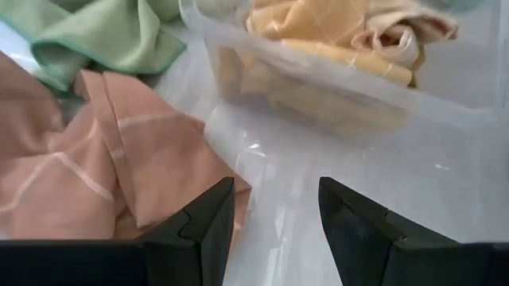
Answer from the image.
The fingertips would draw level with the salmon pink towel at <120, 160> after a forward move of 5.0 inches.
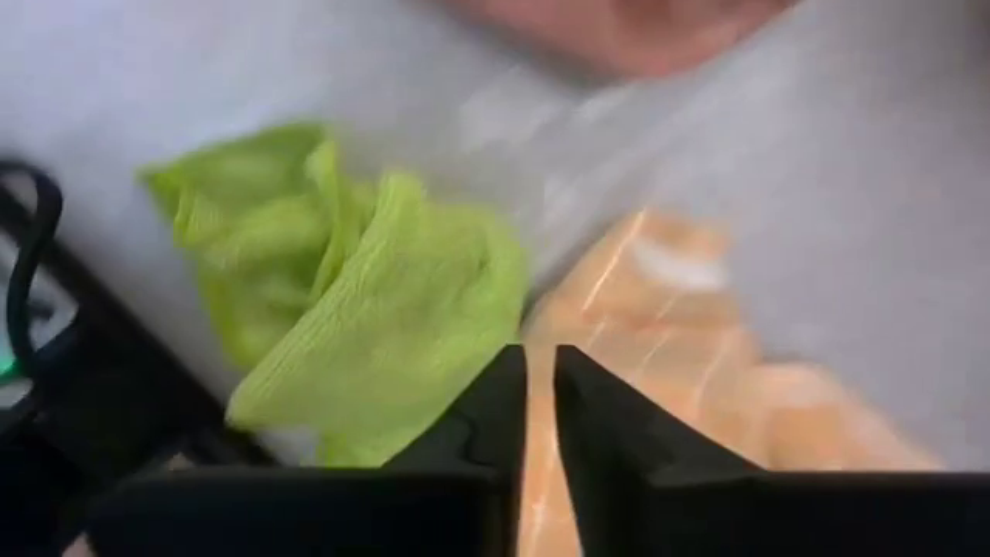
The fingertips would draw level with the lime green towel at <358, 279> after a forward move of 2.6 inches.
